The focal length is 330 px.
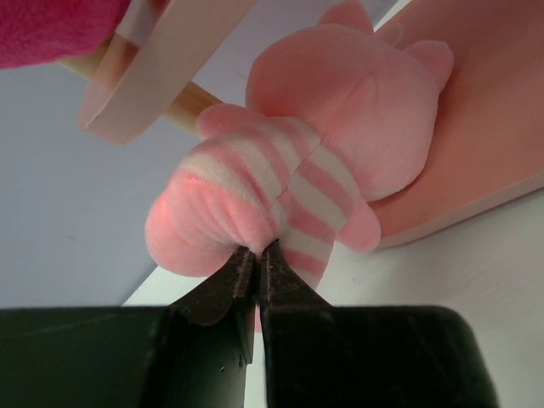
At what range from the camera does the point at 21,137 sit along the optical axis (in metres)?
0.321

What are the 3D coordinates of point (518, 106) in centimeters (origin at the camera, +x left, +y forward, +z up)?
(-12.4, 16.7, 5.2)

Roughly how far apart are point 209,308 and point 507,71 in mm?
199

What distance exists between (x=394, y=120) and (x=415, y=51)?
56mm

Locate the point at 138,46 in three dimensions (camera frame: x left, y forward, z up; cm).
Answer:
(3.8, 9.2, 4.5)

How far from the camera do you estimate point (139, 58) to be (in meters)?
0.092

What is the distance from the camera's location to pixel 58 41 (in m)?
0.080

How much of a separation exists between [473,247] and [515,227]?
0.075ft

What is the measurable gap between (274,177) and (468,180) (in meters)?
0.111

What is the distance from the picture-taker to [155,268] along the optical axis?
49.8 centimetres

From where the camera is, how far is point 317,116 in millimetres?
158

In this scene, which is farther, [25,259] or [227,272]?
[25,259]

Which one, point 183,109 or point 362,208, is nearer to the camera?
point 362,208

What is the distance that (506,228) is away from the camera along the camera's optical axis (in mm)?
178

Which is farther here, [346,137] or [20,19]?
[346,137]

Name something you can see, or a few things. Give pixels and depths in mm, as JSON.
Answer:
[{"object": "pink striped pig", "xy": [340, 144], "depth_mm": 160}]

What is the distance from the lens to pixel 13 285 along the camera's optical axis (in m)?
0.459

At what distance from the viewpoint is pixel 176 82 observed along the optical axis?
0.328ft
